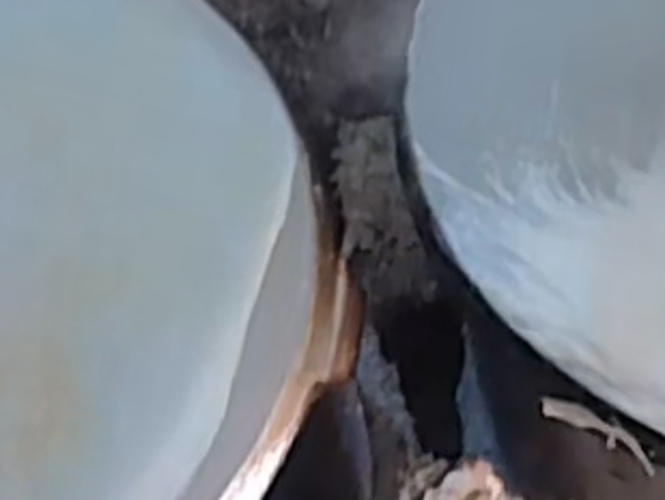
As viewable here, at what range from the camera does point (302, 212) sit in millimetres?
591

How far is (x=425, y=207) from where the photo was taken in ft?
1.953

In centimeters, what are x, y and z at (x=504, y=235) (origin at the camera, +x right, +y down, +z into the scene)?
(8.3, -0.7, 57.7)

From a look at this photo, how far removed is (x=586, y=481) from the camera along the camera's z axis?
0.833 m

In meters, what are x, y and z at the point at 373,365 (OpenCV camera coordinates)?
(0.038, 0.099, 1.074)

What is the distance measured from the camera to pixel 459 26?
2.001 ft

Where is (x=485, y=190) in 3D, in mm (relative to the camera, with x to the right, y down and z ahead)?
(75, -29, 585)

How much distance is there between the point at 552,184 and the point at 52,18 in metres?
0.274

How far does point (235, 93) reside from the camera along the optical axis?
61.7 cm

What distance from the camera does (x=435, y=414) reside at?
1121 millimetres

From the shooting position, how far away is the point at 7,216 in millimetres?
604

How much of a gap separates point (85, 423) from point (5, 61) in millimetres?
200

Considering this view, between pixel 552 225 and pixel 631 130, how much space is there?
0.202 ft

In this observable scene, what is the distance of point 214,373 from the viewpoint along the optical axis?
549 mm

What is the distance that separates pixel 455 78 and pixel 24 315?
0.758ft

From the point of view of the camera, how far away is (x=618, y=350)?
21.33 inches

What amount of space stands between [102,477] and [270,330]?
93 millimetres
